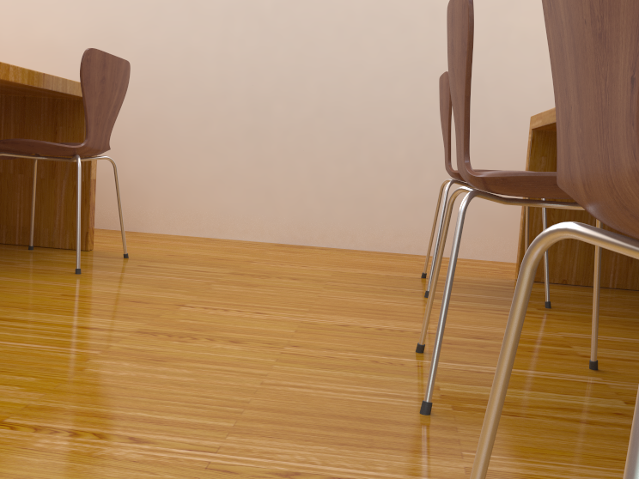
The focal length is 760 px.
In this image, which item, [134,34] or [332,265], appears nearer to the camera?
[332,265]

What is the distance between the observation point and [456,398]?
52.2 inches

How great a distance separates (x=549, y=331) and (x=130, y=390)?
3.75 ft

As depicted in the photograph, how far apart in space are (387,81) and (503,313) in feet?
5.08

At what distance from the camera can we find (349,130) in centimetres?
343

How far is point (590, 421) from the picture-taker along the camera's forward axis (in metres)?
1.26

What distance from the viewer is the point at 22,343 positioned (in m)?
1.47

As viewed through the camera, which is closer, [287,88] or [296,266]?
[296,266]

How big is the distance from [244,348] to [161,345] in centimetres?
17

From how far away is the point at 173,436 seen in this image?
105cm

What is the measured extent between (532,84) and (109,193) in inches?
78.1

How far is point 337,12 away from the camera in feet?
11.1

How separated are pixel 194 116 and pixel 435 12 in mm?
1176

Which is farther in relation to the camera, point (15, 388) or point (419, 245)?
point (419, 245)

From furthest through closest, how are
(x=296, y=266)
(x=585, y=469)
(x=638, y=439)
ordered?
(x=296, y=266), (x=585, y=469), (x=638, y=439)

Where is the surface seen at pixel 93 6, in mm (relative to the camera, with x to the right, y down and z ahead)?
(-1046, -1078, 3500)

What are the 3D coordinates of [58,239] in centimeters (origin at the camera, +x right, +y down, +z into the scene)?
(-97, 0, 282)

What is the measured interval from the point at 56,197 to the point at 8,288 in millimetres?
852

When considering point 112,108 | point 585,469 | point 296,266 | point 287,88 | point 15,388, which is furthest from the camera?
point 287,88

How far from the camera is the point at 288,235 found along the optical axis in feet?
11.5

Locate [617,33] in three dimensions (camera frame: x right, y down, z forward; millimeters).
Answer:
(139, -96, 358)

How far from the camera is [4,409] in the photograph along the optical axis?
1.11 meters

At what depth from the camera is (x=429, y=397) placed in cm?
123
